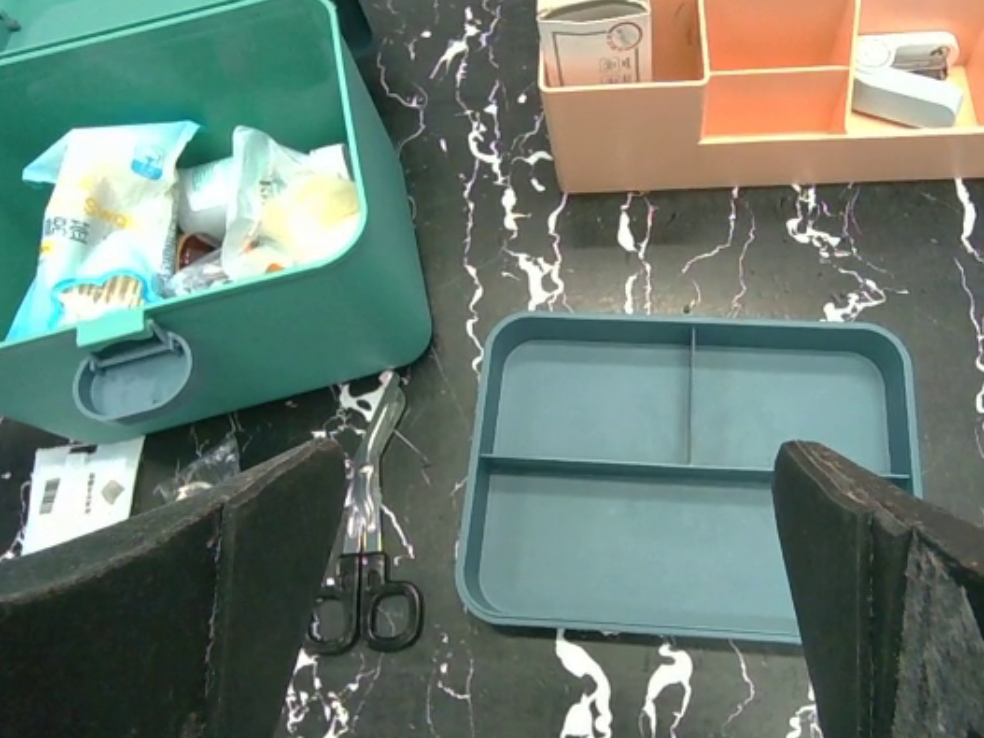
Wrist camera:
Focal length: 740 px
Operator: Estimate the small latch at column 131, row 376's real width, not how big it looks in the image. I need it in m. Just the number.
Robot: 0.047
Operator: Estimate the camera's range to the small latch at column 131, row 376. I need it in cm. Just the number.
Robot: 29.9
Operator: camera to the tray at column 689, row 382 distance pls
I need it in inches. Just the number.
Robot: 15.6
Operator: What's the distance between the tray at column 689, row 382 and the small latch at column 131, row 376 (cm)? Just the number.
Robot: 26.0
